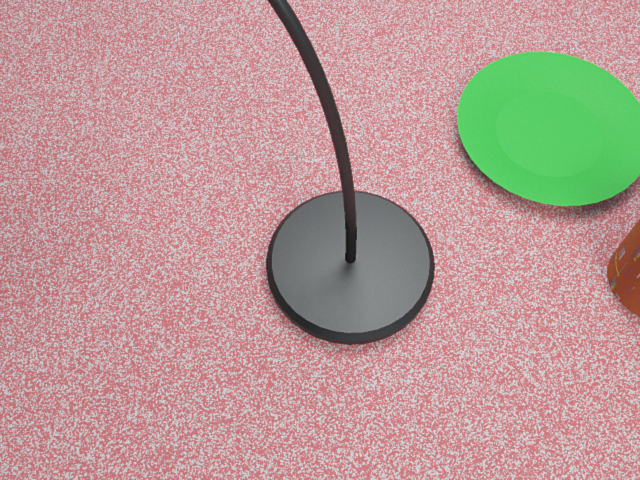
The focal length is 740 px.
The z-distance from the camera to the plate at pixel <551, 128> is 68.6 centimetres.
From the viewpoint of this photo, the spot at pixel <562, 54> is 71.2 centimetres away.
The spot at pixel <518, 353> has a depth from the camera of 58.6 centimetres.
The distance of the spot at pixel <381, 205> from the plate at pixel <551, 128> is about 18.6 centimetres.
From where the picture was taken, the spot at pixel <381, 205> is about 62.9 centimetres away.
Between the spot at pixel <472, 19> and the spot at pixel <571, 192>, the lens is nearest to the spot at pixel <571, 192>.
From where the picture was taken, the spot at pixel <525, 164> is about 66.6 centimetres away.
